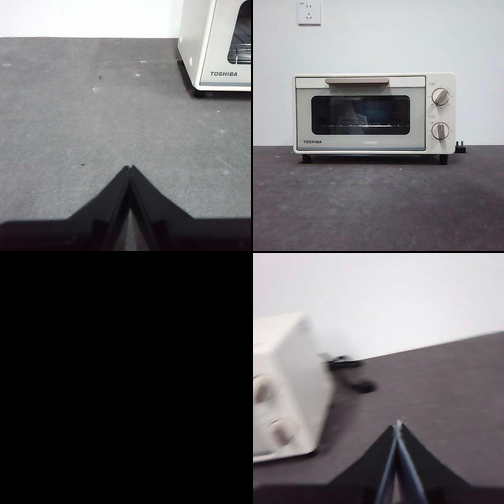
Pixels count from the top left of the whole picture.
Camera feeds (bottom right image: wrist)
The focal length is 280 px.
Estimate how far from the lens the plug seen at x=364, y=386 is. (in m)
about 0.639 m

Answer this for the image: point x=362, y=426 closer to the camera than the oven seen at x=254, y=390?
no

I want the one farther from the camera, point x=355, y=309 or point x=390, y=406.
point x=355, y=309

